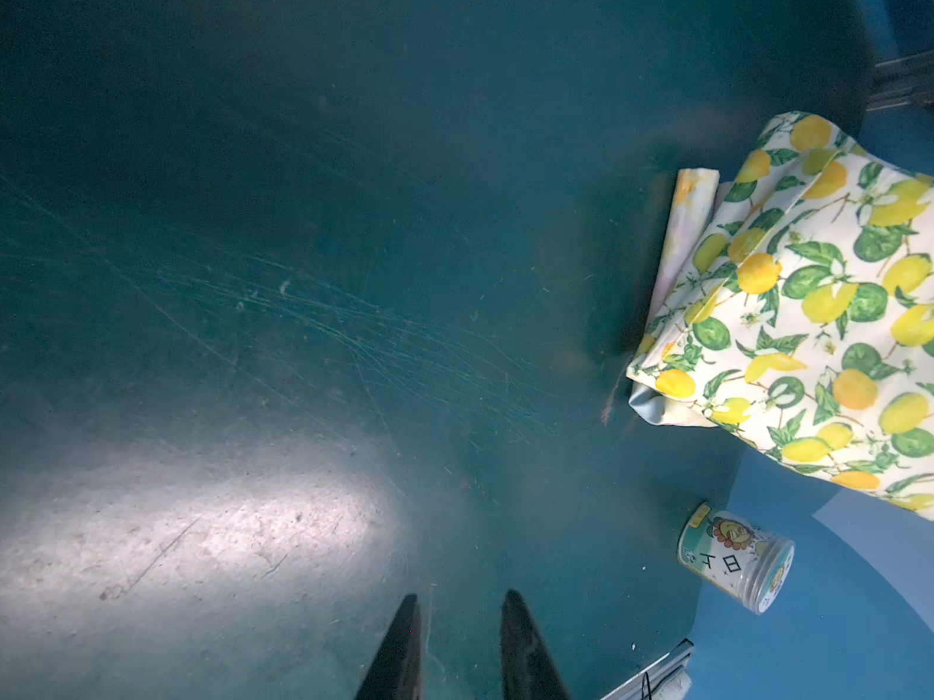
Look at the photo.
the cloth located at (841,332) side-to-side offset - 226 millimetres right.
measured depth of the cloth located at (841,332) - 237 millimetres.
